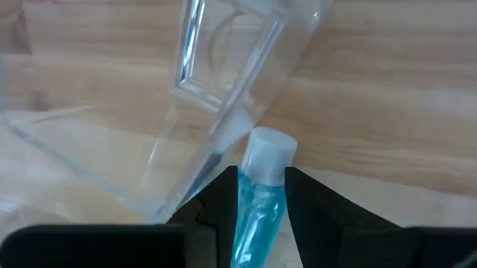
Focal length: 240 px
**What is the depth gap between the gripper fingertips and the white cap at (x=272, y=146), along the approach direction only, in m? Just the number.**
0.015

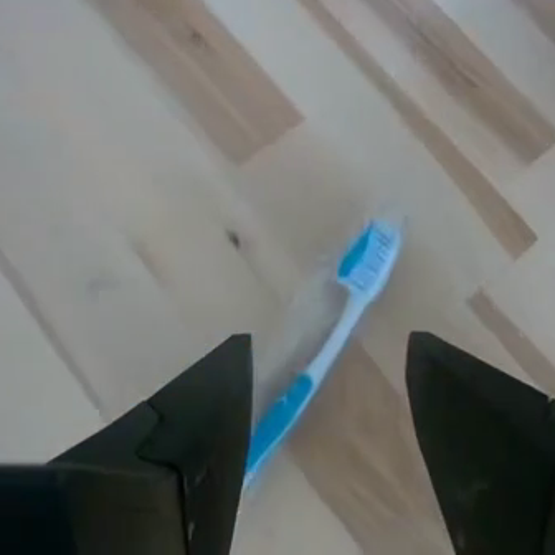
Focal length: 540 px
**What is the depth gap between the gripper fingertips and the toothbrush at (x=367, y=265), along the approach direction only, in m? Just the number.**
0.098

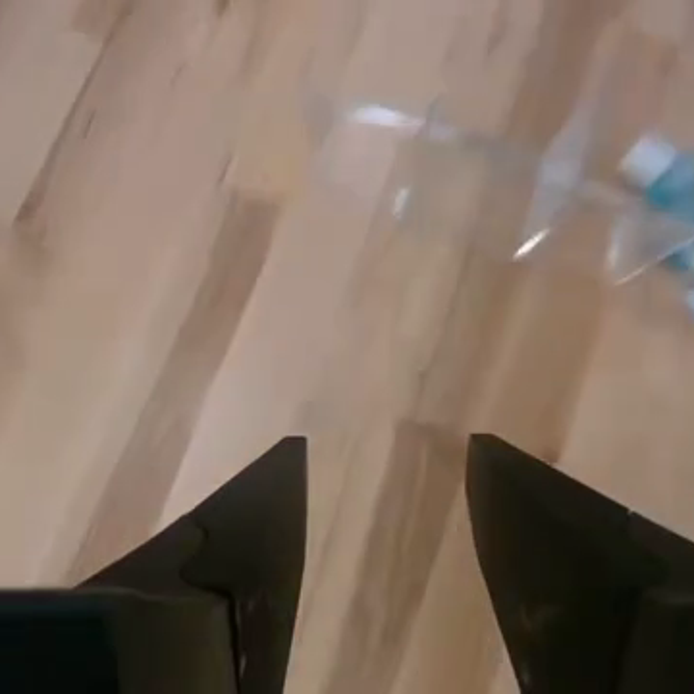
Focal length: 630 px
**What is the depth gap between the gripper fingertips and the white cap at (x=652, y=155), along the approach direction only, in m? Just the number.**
0.263

